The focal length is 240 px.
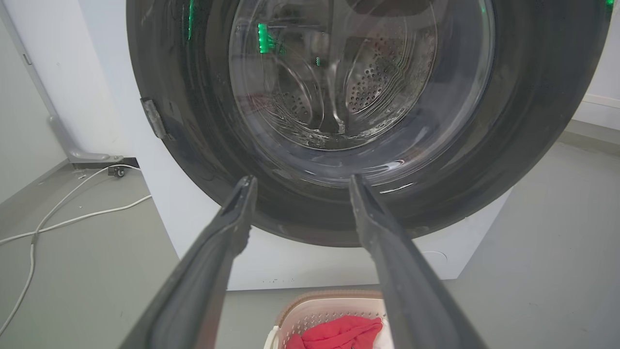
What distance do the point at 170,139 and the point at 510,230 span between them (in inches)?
36.78

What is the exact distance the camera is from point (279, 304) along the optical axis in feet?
1.723

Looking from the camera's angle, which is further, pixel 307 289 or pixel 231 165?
pixel 307 289

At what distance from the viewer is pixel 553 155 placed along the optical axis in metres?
1.082

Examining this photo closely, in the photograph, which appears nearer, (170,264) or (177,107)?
(177,107)

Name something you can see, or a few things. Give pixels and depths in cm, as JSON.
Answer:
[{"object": "door", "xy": [533, 121], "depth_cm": 28.2}]

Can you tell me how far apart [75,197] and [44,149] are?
0.713 feet

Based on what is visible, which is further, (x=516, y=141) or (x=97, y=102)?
(x=97, y=102)

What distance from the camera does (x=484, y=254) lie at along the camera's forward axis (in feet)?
2.134

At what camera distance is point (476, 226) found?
452 mm

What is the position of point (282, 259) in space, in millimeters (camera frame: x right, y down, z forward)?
(-53, 181, 474)

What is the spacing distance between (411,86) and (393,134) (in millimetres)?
78

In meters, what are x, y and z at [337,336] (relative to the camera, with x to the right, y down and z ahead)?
(0.043, 0.255, 0.357)

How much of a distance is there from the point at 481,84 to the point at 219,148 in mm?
343

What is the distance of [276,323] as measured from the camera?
361 millimetres

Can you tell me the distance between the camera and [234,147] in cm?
32.4

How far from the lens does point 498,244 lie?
67.8 cm

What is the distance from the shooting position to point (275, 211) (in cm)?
36.6
